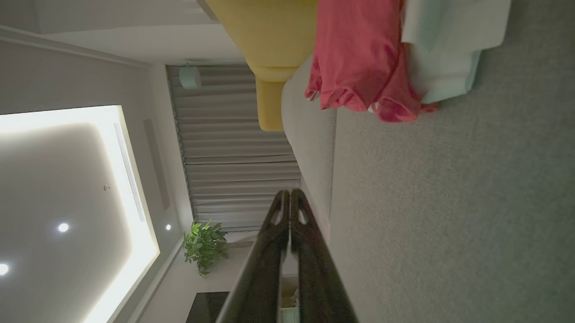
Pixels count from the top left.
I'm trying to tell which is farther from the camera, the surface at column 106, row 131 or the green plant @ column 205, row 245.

The green plant @ column 205, row 245

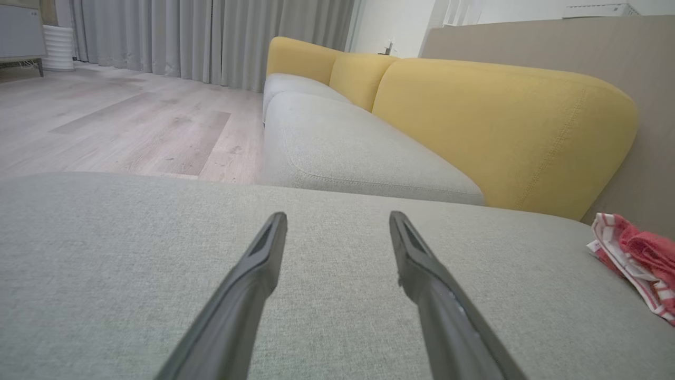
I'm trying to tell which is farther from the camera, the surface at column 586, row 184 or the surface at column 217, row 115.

The surface at column 217, row 115

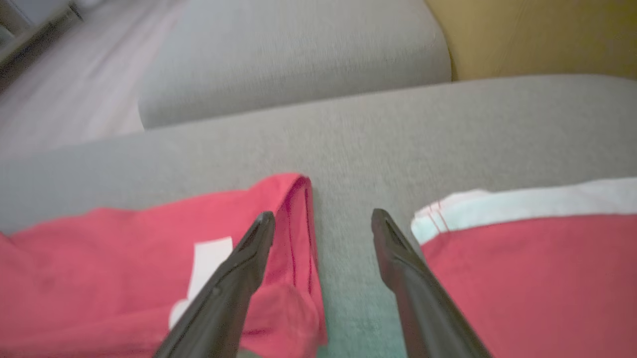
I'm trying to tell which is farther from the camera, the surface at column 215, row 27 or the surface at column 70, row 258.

The surface at column 215, row 27

